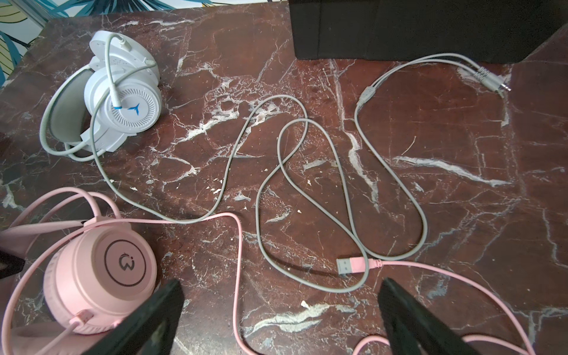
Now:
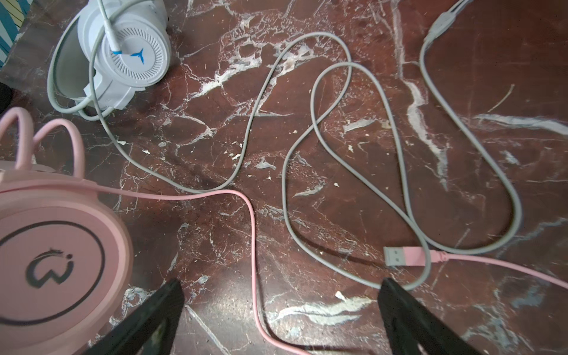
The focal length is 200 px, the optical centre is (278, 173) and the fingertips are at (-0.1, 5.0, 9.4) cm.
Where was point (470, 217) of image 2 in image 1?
[395, 231]
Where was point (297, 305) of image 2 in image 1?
[269, 317]
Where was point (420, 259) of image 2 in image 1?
[362, 266]
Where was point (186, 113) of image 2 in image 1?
[173, 154]
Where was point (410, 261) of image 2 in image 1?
[355, 269]
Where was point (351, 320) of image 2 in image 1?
[314, 325]
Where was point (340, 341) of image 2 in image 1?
[306, 345]
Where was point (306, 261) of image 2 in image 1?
[276, 277]
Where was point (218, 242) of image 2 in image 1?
[200, 267]
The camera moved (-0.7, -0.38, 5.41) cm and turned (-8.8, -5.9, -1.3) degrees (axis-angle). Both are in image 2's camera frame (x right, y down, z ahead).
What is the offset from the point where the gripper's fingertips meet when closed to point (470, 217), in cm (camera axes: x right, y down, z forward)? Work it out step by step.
Same point in image 1: (395, 231)
Lens distortion: small
Corrected for the turn = (395, 231) rotated by (8.8, 5.9, 1.3) degrees = (419, 205)
Disparity in x = 419 - 470 = -51 px
Pixels from centre = 419 - 278 = 141 px
Depth = (focal length * move right - pixels from centre * move ahead) / disparity = (200 * (-0.7) - 141 * 5.41) / (-51) = (-140 - 762.81) / (-51) = -902.81 / (-51) = 17.7 cm
Right of the camera: about 17.0 cm
Down from the camera: about 3.6 cm
Offset = (right, down, depth) - fingertips = (17.0, 3.6, 17.7) - (-0.1, 5.0, 9.4) = (17.1, -1.4, 8.3) cm
Is that point where the fingertips would close? no
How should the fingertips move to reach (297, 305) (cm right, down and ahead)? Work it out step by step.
Same point in image 1: (269, 317)
Lens distortion: small
Corrected for the turn = (269, 317) rotated by (8.8, 5.9, 1.3) degrees = (287, 275)
Disparity in y = 275 - 305 = -30 px
Pixels from centre = 275 - 173 = 102 px
Depth = (focal length * move down - pixels from centre * move ahead) / disparity = (200 * (-0.38) - 102 * 5.41) / (-30) = (-76 - 551.82) / (-30) = -627.82 / (-30) = 20.9 cm
Right of the camera: about 1.9 cm
Down from the camera: about 12.9 cm
Offset = (right, down, depth) - fingertips = (1.9, 12.9, 20.9) - (-0.1, 5.0, 9.4) = (2.0, 7.9, 11.5) cm
Is that point where the fingertips would close? no
